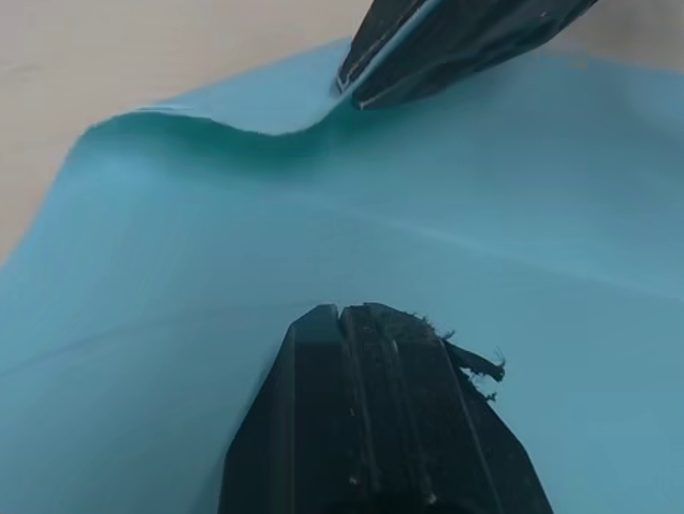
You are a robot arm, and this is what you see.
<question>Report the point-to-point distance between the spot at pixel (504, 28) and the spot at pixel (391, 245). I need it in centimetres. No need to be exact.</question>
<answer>Approximately 4 cm.</answer>
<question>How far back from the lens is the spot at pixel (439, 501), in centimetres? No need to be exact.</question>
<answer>Depth: 6 cm.</answer>
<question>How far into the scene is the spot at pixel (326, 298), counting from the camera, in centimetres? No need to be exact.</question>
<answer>It's about 11 cm away.</answer>
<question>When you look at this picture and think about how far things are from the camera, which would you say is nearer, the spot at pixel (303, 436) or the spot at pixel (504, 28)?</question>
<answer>That's the spot at pixel (303, 436).</answer>
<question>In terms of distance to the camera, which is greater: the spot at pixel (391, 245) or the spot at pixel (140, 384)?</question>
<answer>The spot at pixel (391, 245) is farther.</answer>
